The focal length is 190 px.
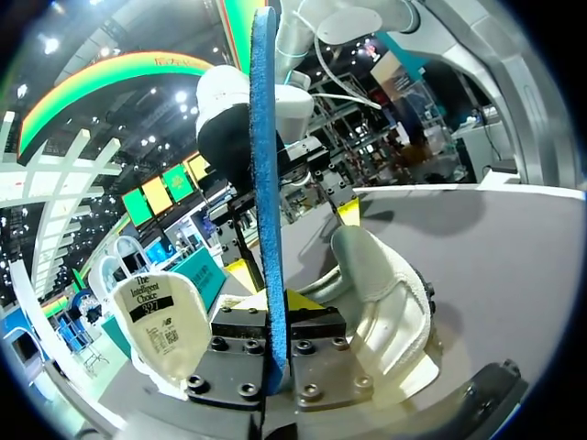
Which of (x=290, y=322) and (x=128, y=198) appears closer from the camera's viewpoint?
(x=290, y=322)

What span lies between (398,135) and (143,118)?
6423 millimetres

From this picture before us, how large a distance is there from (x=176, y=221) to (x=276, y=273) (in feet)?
22.484

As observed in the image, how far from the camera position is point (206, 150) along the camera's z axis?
0.475ft

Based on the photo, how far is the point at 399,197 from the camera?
0.427 meters

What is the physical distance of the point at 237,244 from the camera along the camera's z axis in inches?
6.59

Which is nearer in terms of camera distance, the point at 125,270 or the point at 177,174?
the point at 125,270

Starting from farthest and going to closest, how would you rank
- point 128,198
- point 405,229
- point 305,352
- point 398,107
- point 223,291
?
point 128,198, point 398,107, point 223,291, point 405,229, point 305,352

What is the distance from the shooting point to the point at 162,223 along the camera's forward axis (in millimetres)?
5718

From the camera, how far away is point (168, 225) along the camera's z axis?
18.916 ft

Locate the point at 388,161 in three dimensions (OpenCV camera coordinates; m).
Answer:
(1.510, -0.835, 2.494)

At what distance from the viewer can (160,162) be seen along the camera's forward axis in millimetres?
5457

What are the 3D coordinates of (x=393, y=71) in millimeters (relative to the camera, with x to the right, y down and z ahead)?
(2597, -3579, 3133)

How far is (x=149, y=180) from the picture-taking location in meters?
5.451

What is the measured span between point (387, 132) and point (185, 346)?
282.5cm

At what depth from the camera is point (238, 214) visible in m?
0.194

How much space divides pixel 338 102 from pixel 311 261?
7.919 ft
